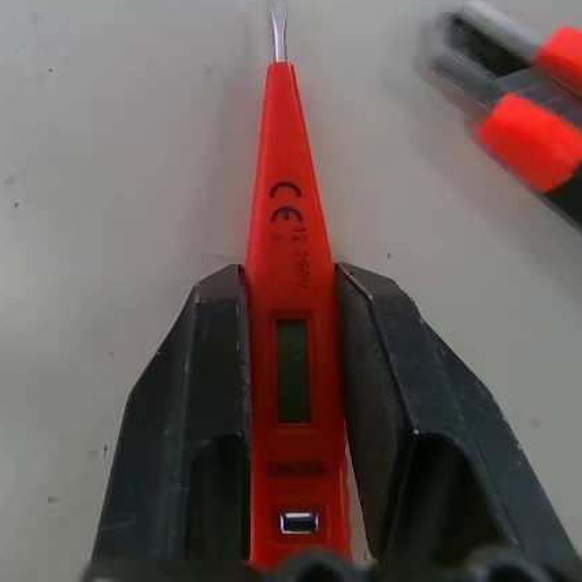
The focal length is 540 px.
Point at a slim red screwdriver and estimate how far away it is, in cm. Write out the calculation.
Location: (285, 337)
Edges: (245, 279), (333, 277)
Size in pixels = √((333 − 245)² + (279 − 277)²) = 88 px
Real size ≈ 1.5 cm
Depth = focal length × real size ÷ size in pixels = 540 × 1.5 ÷ 88 = 9.2 cm
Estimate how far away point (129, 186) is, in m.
0.11
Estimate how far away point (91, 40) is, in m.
0.11
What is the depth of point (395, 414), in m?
0.06
